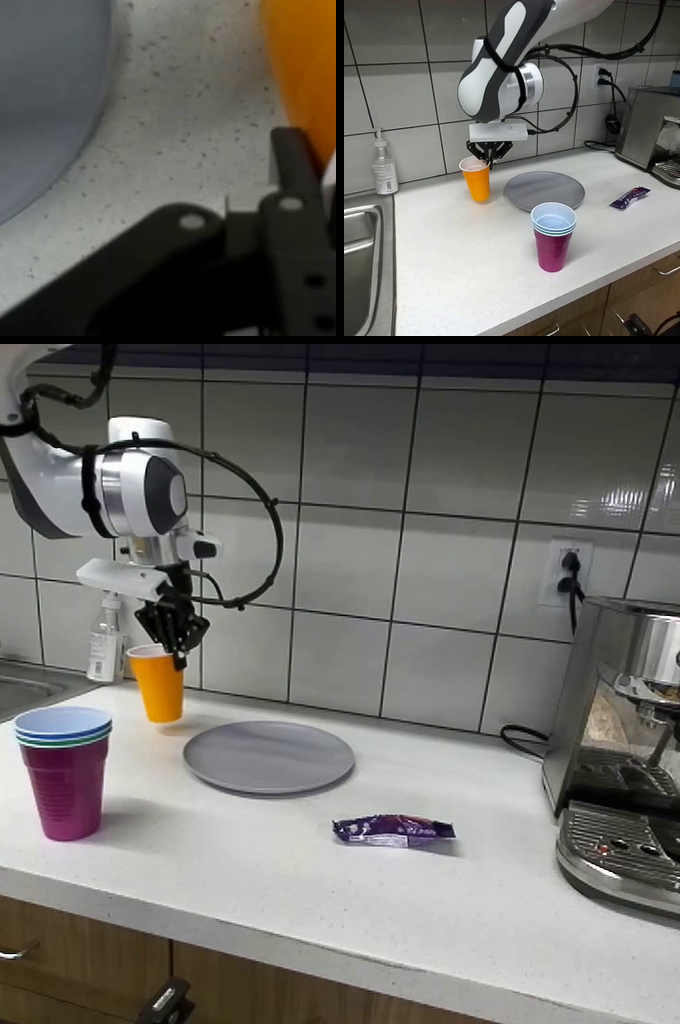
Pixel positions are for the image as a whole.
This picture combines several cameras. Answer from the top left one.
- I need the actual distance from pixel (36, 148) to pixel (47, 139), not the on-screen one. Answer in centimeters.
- About 0.7 centimeters, straight-line.
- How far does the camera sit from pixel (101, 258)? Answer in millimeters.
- Approximately 114 millimeters.
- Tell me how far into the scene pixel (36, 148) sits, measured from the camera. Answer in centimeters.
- The camera is 30.4 centimeters from pixel (36, 148).
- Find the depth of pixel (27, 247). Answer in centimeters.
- Estimated at 35.9 centimeters.
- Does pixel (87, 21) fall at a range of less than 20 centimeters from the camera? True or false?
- false
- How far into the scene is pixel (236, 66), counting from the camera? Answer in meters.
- Maybe 0.290 meters.
